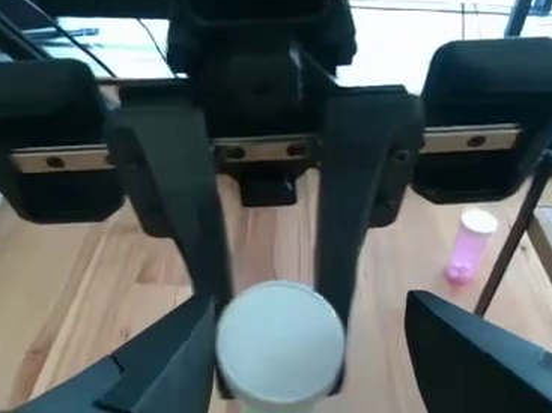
Q: If the cap near column 279, row 338 got shoved toward the pink bottle near column 474, row 245, would it move to the right from the camera's view? Answer in JSON.
A: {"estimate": "yes"}
Q: If tape were laid horizontally from the left edge of the picture, which would it reach only using more tape, the cap near column 279, row 338 or the pink bottle near column 474, row 245? Answer in JSON.
A: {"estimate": "the pink bottle"}
